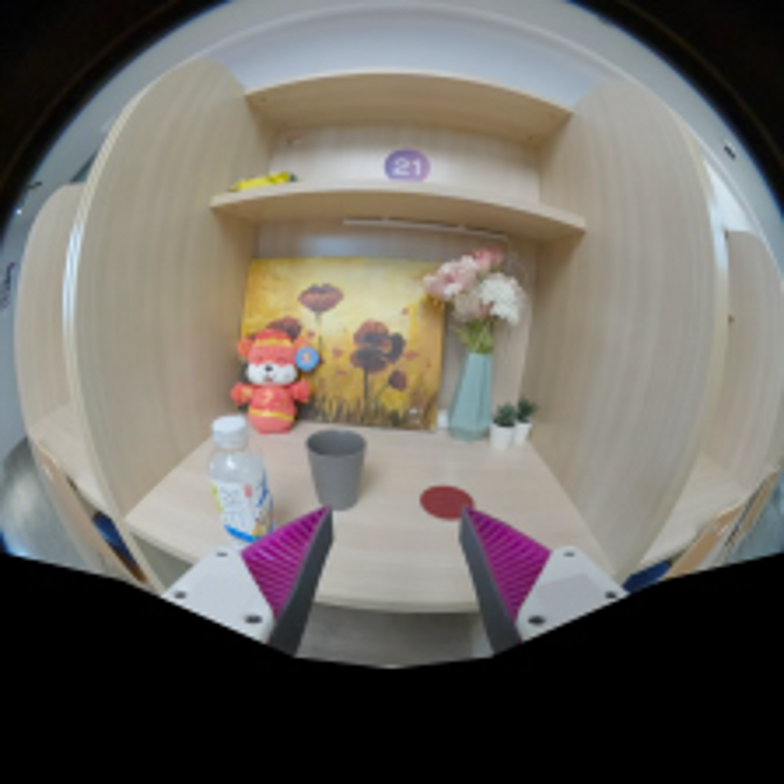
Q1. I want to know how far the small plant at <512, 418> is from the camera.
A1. That's 65 centimetres.

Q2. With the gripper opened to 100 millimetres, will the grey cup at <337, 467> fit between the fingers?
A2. Yes.

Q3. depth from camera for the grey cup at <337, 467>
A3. Estimated at 39 centimetres.

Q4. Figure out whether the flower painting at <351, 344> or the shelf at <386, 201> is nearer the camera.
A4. The nearer one is the shelf.

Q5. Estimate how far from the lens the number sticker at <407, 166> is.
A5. The number sticker at <407, 166> sits about 62 centimetres away.

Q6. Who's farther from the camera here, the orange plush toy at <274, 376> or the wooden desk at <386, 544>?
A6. The farther one is the orange plush toy.

